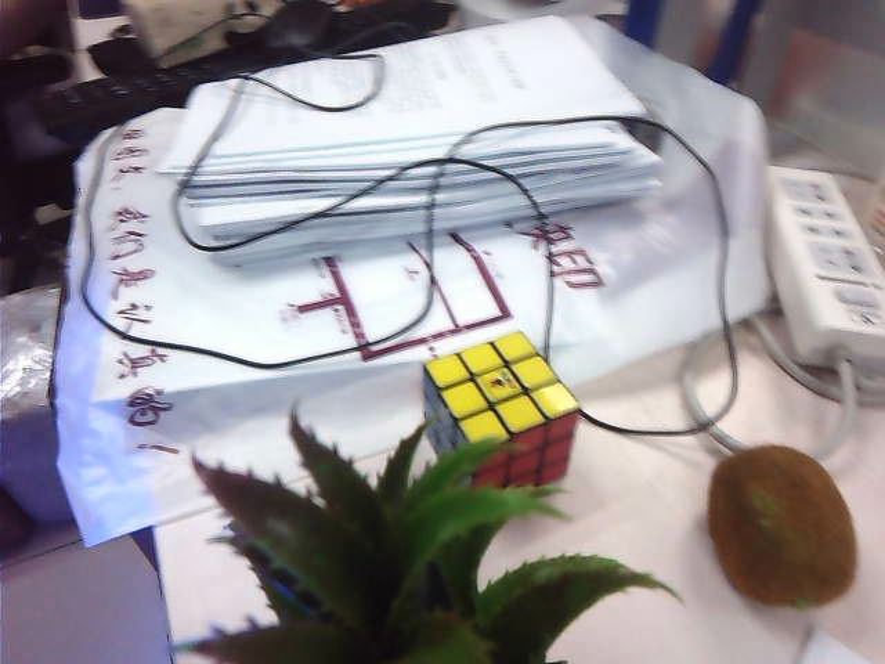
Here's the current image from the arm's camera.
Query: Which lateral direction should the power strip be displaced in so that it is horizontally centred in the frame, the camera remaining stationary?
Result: left
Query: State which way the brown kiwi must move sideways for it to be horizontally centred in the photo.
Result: left
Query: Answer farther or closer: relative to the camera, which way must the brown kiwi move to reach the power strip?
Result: farther
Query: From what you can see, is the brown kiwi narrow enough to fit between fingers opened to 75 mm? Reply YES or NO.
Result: YES
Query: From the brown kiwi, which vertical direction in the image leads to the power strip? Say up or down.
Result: up
